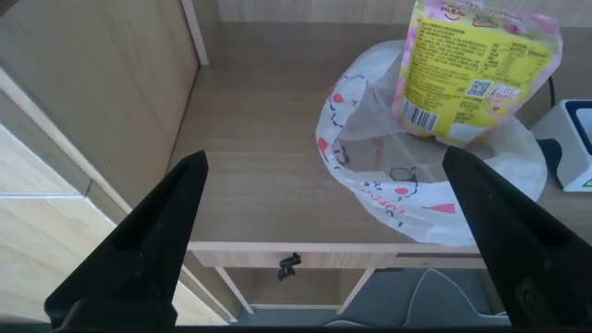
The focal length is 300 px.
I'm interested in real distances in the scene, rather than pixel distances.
Query: What distance is there between the point at [139, 134] and the point at [461, 279]?
Result: approx 109.6 cm
Query: What's the distance from my viewpoint to the point at [418, 204]?
Result: Maybe 28.7 cm.
Query: What's the z-distance of the point at [577, 22] from the camera?
Result: Estimated at 63.4 cm.
Query: In this picture, how far from the camera is the point at [461, 279]?
Result: I'd say 103.9 cm.
